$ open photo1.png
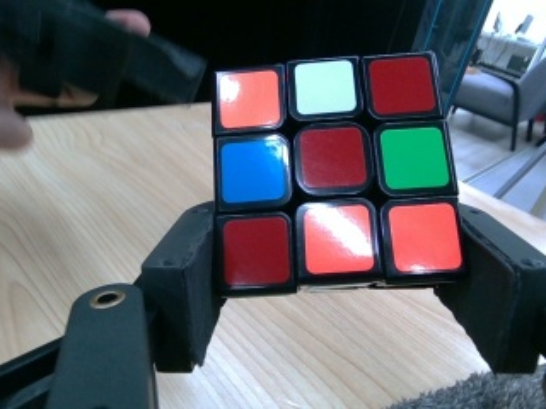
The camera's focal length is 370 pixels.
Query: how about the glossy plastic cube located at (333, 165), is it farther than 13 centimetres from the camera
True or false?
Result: false
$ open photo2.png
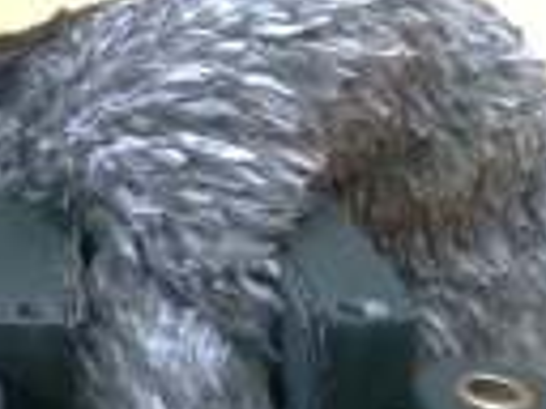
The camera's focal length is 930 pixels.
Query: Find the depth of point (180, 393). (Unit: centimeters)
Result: 7.8 centimetres
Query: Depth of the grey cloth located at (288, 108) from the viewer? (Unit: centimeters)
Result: 9.0 centimetres
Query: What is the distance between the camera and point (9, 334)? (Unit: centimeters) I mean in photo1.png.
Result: 20.6 centimetres
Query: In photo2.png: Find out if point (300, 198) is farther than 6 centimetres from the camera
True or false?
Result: true
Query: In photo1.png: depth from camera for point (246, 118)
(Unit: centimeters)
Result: 9.2 centimetres
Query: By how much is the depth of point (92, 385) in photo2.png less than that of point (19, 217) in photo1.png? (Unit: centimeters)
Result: 21.1 centimetres
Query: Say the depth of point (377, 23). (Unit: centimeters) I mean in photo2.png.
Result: 9.8 centimetres
